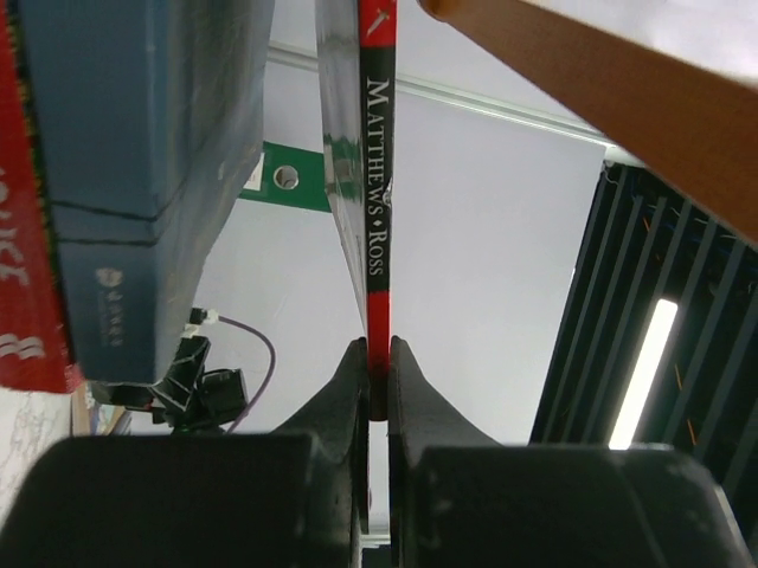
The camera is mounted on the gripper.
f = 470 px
- How should the gripper move sideways to line up with the blue book @ (x=148, y=85): to the left or to the right?
- left
- To reach the blue book @ (x=148, y=85) in this image, which way should the red book @ (x=36, y=355) go vertically?
- up
- Assuming the gripper stays put, which way should the red book @ (x=36, y=355) be moved to align with it? Answer left or right.
- right
